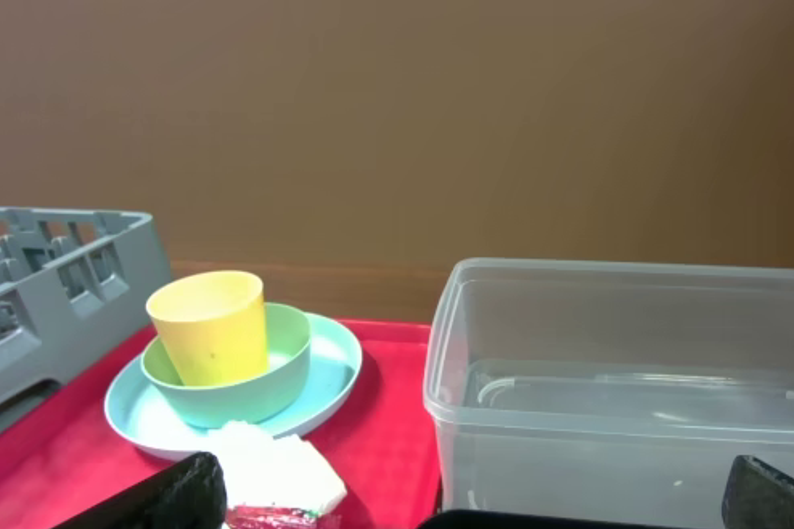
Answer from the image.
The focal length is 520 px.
In the pointing direction, the distance still to close between the jaws and the red serving tray at <55, 465> is 7 inches.
In the pointing direction, the distance still to close between the jaws and the bowl at <248, 401> is 8 inches.
In the pointing direction, the distance still to close between the jaws and the cup at <206, 311> is 10 inches.
Measured against the claw, the red serving tray at <55, 465> lies left.
The sideways correction needed to align the end effector with the bowl at <248, 401> is 6 inches left.
The arm's lateral step to align the jaws with the cup at <206, 311> is 7 inches left.
